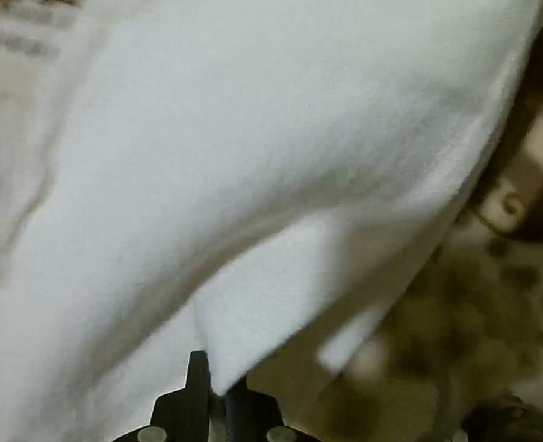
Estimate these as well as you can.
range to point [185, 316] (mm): 126
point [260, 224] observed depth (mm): 117
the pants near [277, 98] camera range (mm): 109
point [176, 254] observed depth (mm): 127
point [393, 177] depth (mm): 106
